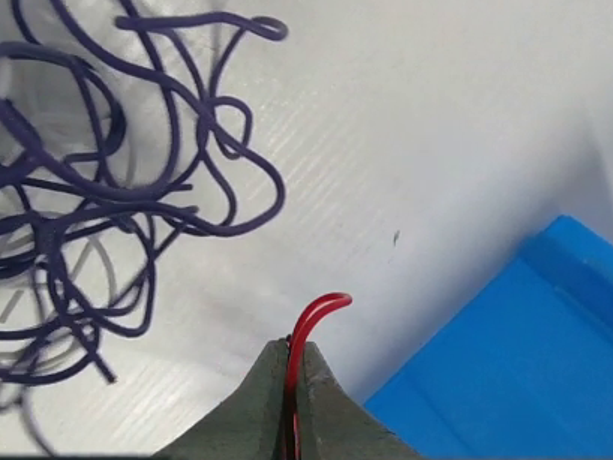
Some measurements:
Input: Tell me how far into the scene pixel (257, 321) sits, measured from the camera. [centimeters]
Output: 21.9
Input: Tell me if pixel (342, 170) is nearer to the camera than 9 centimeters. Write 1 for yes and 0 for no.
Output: 0
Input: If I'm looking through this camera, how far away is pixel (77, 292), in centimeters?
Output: 16.4
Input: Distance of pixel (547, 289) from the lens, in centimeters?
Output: 27.7
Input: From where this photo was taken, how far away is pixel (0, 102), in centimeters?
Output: 12.2
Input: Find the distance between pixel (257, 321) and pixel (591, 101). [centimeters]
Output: 16.3
